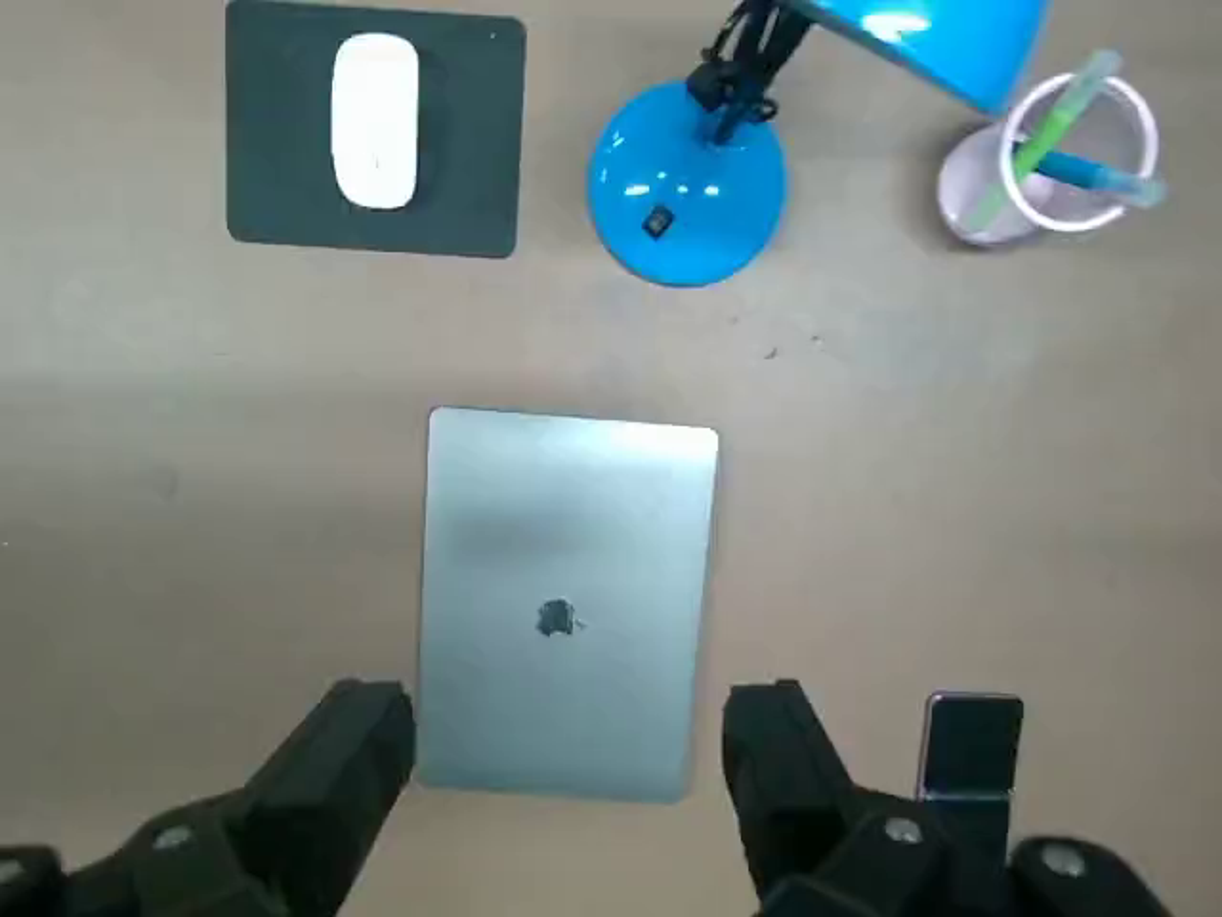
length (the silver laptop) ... 29.9 centimetres
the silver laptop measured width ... 21.3 centimetres
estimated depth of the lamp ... 50.9 centimetres
